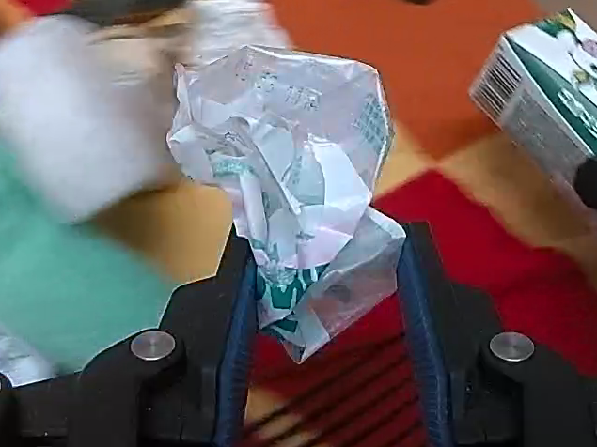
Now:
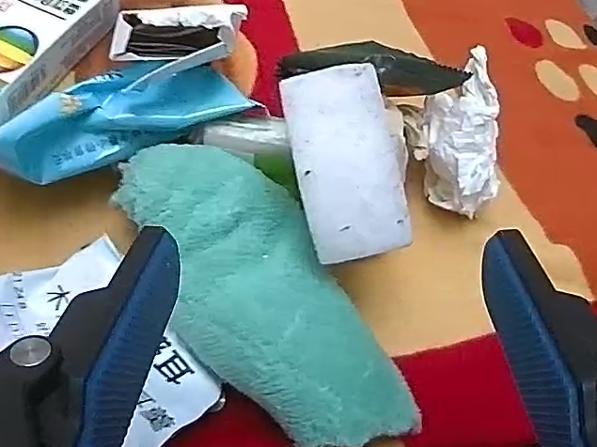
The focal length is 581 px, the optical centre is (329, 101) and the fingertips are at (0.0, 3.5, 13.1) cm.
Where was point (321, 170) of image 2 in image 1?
[40, 132]
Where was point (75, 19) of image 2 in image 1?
out of view
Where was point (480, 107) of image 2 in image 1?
[239, 4]
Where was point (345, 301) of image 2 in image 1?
[122, 251]
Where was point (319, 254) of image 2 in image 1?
[62, 216]
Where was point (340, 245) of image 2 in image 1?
[73, 203]
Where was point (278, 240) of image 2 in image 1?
[42, 210]
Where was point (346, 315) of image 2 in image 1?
[125, 265]
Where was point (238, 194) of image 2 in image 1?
out of view
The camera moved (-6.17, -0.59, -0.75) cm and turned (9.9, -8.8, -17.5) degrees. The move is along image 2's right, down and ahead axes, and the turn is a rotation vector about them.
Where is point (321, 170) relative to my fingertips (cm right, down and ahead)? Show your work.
Match in image 1: (40, 132)
Lens distortion: too large to triangulate
Depth by eye ~ 16.5 cm
Right of the camera = (x - centre x) * depth / focal length = (321 - 329) * 16.5 / 581 = -0.2 cm
Down from the camera = (y - centre y) * depth / focal length = (170 - 101) * 16.5 / 581 = 2.0 cm
From the fingertips = (right, down, depth) - fingertips = (-0.2, 2.0, 16.5) - (0.0, 3.5, 13.1) = (-0.2, -1.5, 3.4) cm
Between the fingers? no
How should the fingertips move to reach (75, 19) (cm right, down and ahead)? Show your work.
Match in image 1: out of view, so can't triangulate
Depth by eye ~ 26.3 cm
Right of the camera ~ -12.4 cm
Down from the camera ~ -4.0 cm
From the fingertips = (right, down, depth) - fingertips = (-12.4, -4.0, 26.3) - (0.0, 3.5, 13.1) = (-12.4, -7.5, 13.2) cm
Between the fingers? no
